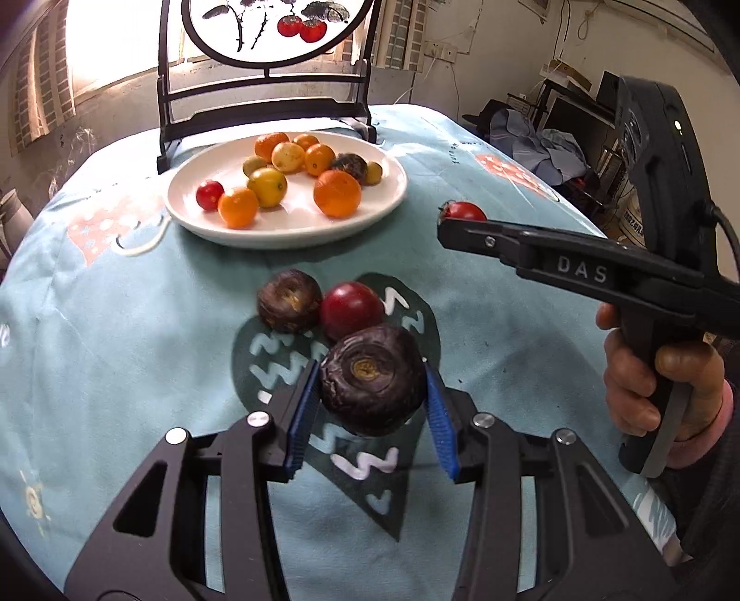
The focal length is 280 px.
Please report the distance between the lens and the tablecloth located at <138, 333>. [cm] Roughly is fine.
about 15 cm
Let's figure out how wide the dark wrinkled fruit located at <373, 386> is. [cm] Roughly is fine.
about 4 cm
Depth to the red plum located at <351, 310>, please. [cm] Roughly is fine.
about 16 cm
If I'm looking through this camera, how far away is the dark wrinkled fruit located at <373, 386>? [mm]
about 101 mm
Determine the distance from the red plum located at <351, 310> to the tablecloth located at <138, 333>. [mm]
about 152 mm
